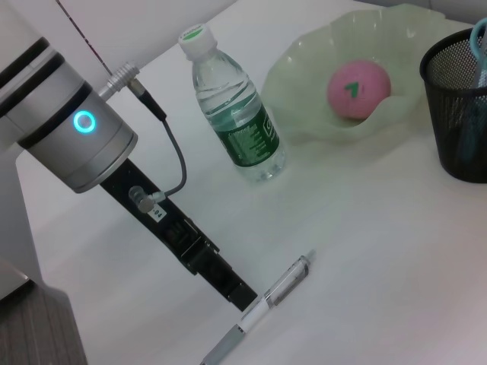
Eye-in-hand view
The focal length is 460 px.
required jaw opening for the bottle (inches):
2.3
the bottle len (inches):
7.2
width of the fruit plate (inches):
7.9
